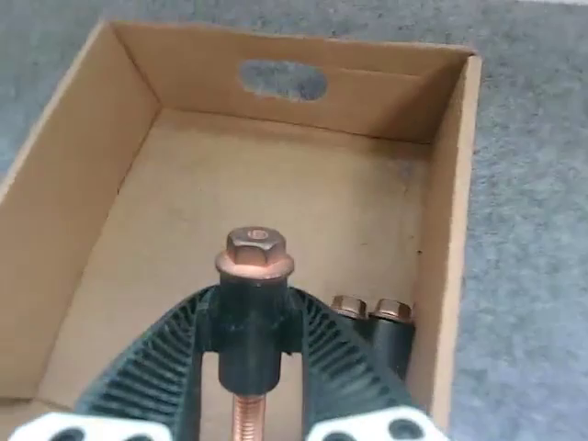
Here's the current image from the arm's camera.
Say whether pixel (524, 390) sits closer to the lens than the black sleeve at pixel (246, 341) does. no
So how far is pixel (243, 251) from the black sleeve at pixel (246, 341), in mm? The distance separating pixel (243, 251) and the black sleeve at pixel (246, 341) is roughly 24 millimeters.
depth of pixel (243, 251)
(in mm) The estimated depth of pixel (243, 251) from the camera is 108 millimeters.
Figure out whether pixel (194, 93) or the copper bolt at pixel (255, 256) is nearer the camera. Checking the copper bolt at pixel (255, 256) against pixel (194, 93), the one with less depth is the copper bolt at pixel (255, 256).
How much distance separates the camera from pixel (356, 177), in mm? The depth of pixel (356, 177) is 238 millimeters.
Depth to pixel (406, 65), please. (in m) Pixel (406, 65) has a depth from the camera of 0.198 meters.
